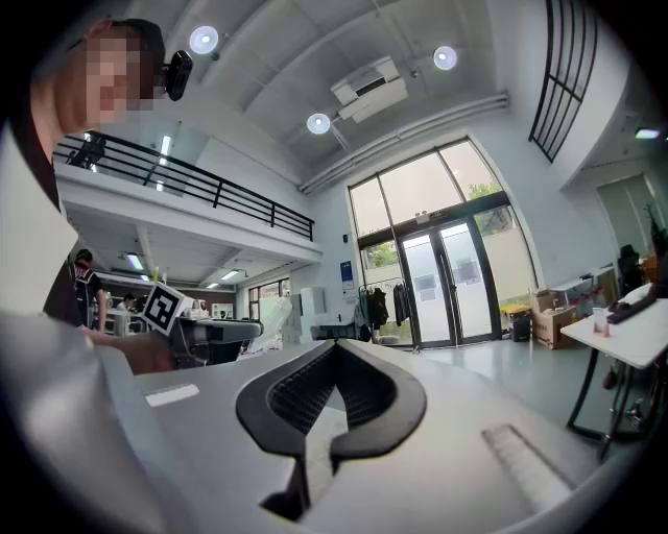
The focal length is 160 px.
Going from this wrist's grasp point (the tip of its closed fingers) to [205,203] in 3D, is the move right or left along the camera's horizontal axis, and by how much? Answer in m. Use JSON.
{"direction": "left", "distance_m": 2.321}

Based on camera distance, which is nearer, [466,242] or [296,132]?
[466,242]

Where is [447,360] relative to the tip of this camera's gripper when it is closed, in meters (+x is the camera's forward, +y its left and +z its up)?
(1.844, -1.737, -1.472)

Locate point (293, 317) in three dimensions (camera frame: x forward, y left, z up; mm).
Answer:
(3803, 1103, -1372)

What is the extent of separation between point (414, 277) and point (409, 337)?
122.3cm

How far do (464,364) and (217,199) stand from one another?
4.818 metres

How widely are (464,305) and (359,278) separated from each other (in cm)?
216.9

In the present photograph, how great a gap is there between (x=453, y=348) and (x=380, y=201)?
354.8cm

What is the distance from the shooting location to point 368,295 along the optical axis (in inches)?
116.80

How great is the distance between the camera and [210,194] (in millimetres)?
2287

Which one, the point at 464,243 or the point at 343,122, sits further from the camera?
the point at 343,122

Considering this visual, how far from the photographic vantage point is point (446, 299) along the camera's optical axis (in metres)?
2.602

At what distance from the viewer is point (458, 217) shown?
8.461 ft

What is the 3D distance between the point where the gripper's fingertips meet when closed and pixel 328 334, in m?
3.487

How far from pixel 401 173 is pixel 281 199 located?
10.244 ft

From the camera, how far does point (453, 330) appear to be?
2427mm

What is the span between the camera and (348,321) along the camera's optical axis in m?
3.275

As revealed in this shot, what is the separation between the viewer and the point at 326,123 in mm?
2751

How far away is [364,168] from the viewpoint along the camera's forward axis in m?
3.723

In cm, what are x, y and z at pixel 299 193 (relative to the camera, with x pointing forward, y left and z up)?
(438.7, 113.7, 209.2)

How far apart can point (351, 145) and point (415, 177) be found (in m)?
2.077

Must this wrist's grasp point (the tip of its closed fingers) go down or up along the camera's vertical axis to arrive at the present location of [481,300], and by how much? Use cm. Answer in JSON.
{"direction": "down", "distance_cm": 62.5}

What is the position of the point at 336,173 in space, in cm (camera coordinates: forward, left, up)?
(388.8, 1.8, 241.9)

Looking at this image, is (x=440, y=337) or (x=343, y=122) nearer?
(x=440, y=337)

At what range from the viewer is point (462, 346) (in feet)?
7.322
